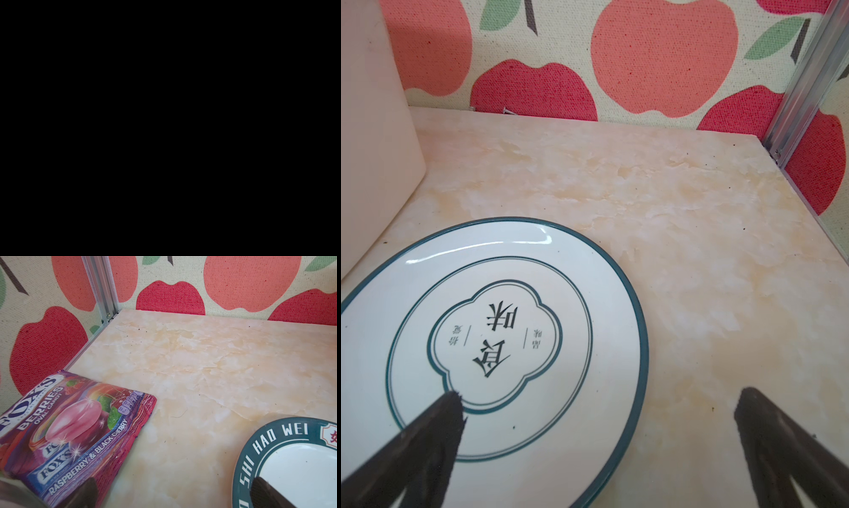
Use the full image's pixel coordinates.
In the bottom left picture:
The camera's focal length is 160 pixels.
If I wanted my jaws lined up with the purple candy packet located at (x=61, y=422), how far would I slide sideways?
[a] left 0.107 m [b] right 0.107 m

a

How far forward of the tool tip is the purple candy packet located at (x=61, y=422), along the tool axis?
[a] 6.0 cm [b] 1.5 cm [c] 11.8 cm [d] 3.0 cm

a

